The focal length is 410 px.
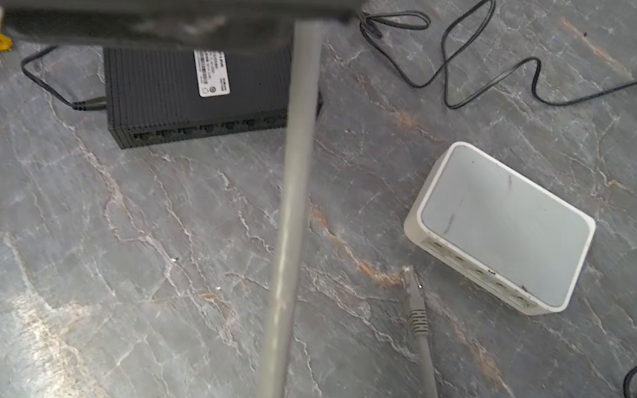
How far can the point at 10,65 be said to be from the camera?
27.5cm

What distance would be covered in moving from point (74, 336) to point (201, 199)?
0.11 metres

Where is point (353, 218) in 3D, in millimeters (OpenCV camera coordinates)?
(22, 13, 286)

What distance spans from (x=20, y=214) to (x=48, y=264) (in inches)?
1.52

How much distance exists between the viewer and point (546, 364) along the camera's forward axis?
27.9 cm

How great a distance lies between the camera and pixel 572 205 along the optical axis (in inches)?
12.73

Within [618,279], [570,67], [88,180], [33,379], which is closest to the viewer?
[33,379]

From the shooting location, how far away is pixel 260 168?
28.5cm

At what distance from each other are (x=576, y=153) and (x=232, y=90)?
0.26 meters

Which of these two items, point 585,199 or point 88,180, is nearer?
point 88,180

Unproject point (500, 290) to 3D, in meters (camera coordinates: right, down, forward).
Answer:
(0.114, 0.057, 0.280)

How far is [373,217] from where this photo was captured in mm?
290

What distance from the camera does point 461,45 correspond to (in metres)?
0.35

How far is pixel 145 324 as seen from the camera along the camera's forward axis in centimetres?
23.6

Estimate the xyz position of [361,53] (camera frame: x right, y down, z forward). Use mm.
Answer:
(30, -104, 334)

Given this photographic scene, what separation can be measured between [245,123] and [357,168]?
3.31 inches

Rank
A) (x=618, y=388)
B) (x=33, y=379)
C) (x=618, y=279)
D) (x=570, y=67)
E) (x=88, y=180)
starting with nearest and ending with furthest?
(x=33, y=379), (x=88, y=180), (x=618, y=388), (x=618, y=279), (x=570, y=67)

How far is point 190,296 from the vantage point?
24.7 centimetres

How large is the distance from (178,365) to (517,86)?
31.5 centimetres

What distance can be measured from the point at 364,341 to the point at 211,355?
9.6 cm

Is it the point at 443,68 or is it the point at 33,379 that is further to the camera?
the point at 443,68

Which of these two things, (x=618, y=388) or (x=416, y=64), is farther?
(x=416, y=64)

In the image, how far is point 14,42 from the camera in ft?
0.92
